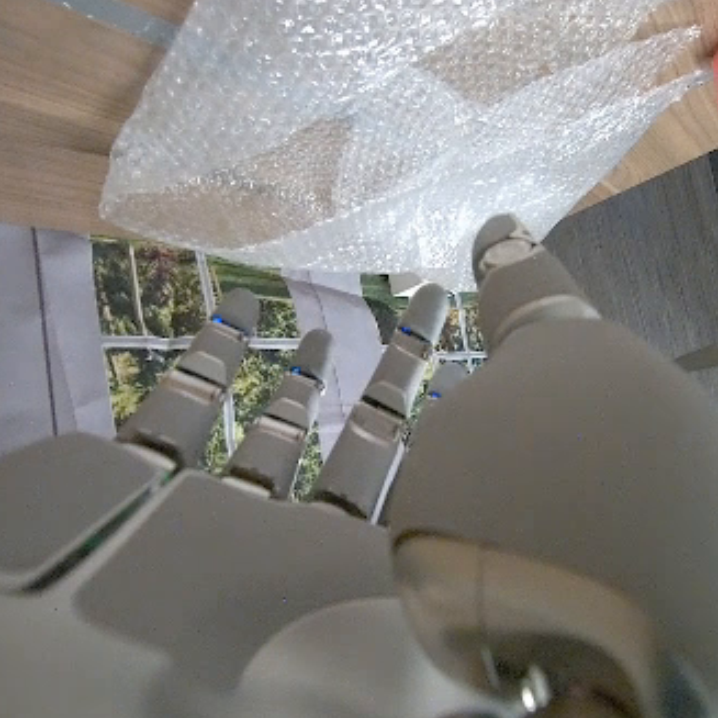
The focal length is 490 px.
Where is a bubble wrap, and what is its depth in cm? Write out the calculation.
Pixel: (376, 108)
Endpoints: (121, 132), (642, 132)
Apparent span = 642 - 121 = 521 px
Physical span ~ 40.6 cm
Depth = focal length * physical span / apparent span = 490 * 40.6 / 521 = 38.2 cm
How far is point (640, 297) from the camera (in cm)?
179.8
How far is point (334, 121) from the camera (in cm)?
38.4
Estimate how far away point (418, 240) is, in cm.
49.4
